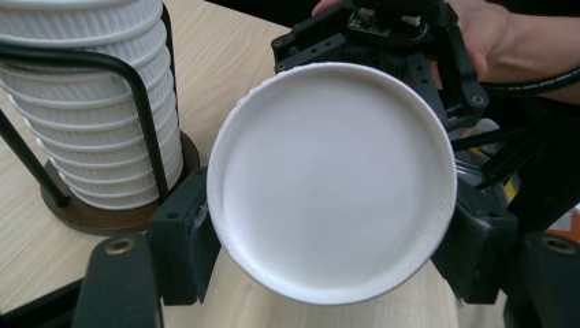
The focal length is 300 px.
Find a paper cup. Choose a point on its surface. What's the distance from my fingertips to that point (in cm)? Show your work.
Where the fingertips would meet: pixel (315, 183), depth ≈ 11.4 cm
Paper cup: pixel (331, 174), depth ≈ 7.5 cm
Forward = object depth - fingertip depth = 7.5 - 11.4 = -3.9 cm
Right of the fingertips ≈ 0.1 cm
Down from the fingertips ≈ -0.5 cm
Distance = sqrt(forward^2 + right^2 + down^2) = sqrt((-3.9)^2 + 0.1^2 + (-0.5)^2) = 3.9 cm
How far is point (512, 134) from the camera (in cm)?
116.5
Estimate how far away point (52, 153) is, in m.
0.164
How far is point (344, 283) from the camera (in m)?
0.073
